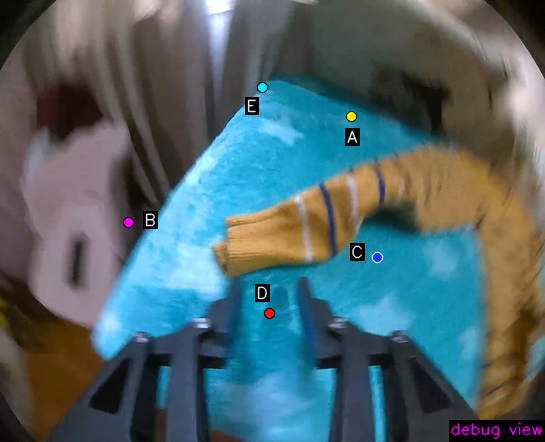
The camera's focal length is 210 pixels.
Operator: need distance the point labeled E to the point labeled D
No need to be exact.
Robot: 39 cm
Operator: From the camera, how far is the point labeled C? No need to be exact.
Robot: 20 cm
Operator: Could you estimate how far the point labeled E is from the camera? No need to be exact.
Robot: 34 cm
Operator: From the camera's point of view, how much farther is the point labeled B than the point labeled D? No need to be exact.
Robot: 41 cm
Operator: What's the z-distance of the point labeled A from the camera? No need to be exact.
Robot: 33 cm
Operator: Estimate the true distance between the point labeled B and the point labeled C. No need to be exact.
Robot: 68 cm
